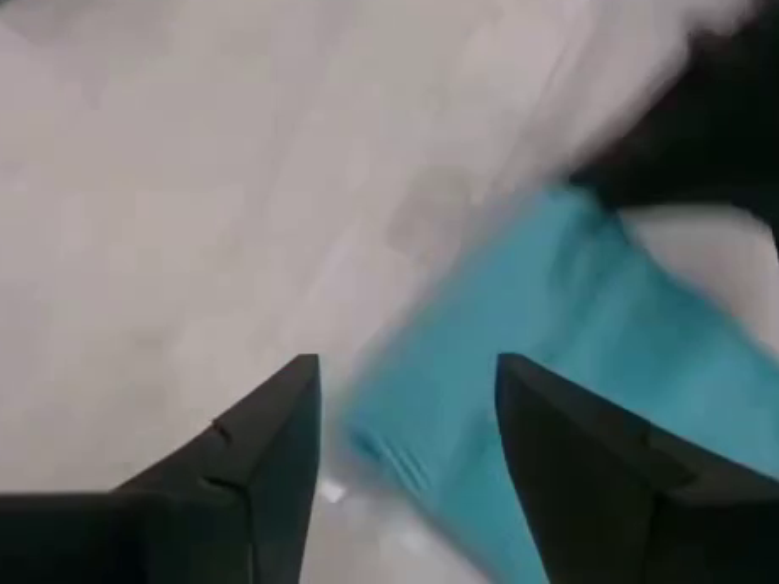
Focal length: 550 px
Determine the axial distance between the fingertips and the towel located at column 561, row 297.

The towel located at column 561, row 297 is 0.105m ahead.

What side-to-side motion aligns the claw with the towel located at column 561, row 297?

0.071m right to line up with the towel located at column 561, row 297.

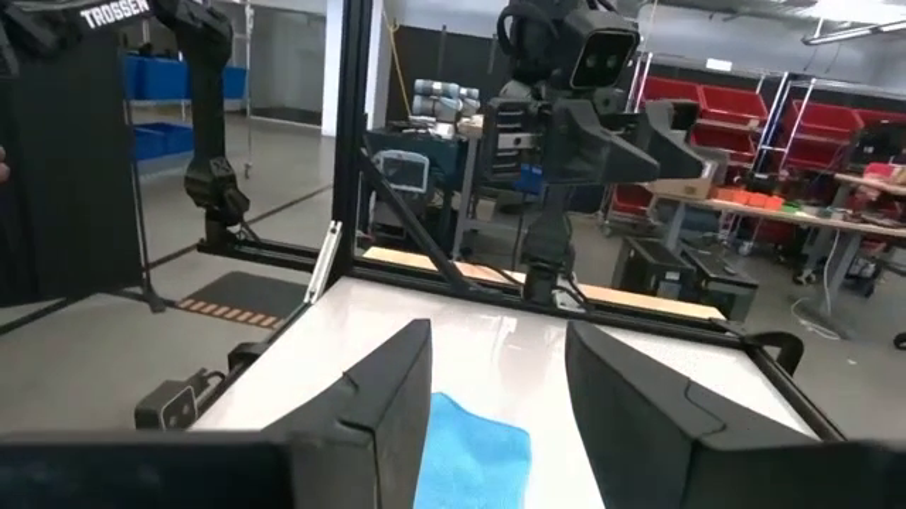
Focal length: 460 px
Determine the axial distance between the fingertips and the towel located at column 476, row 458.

The towel located at column 476, row 458 is 0.267m ahead.

